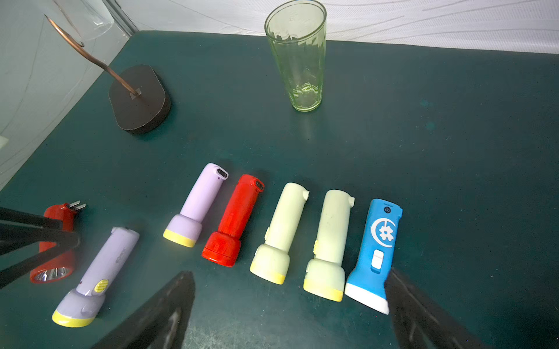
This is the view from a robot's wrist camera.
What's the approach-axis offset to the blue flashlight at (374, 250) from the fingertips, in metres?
0.102 m
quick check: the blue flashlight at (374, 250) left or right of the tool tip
right
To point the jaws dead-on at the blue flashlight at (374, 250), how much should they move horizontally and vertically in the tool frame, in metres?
0.102 m to the right, 0.090 m down
